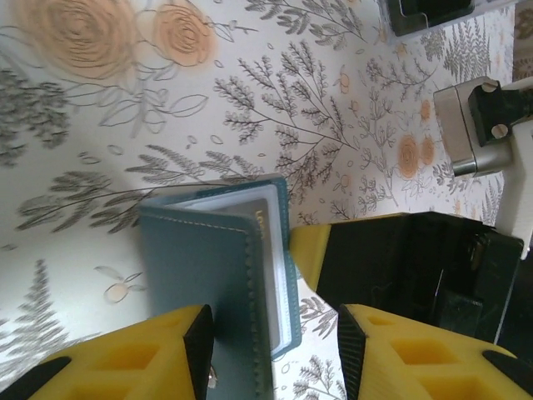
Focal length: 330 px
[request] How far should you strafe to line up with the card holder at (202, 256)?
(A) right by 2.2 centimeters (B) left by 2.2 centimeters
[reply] B
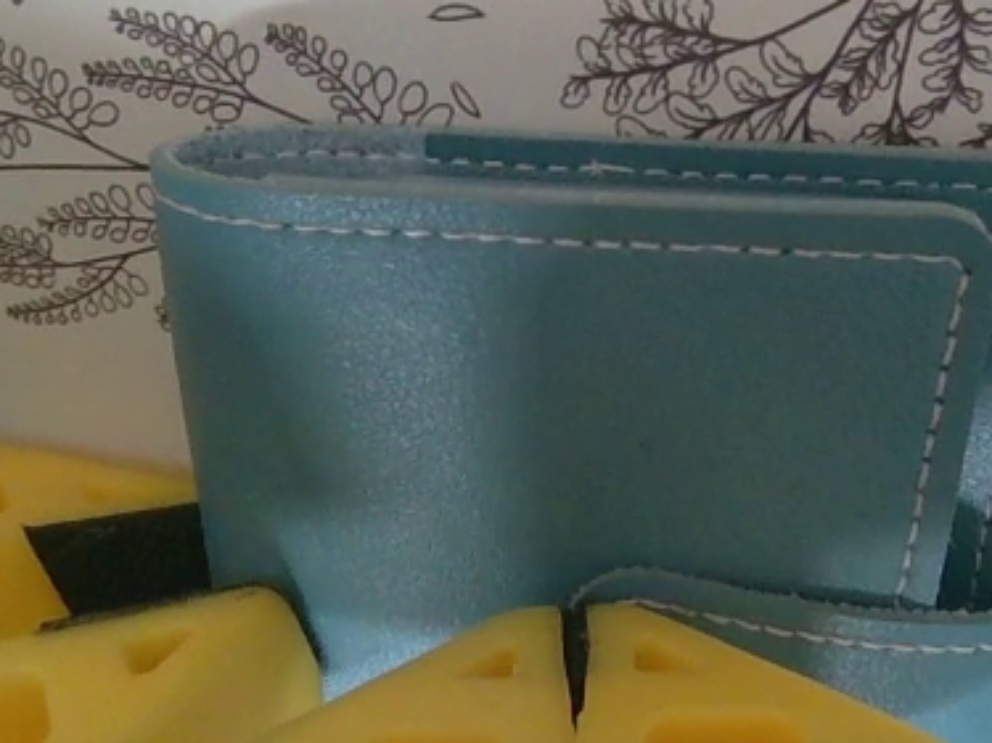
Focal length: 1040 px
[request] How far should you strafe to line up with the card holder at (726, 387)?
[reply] right by 1.2 centimeters
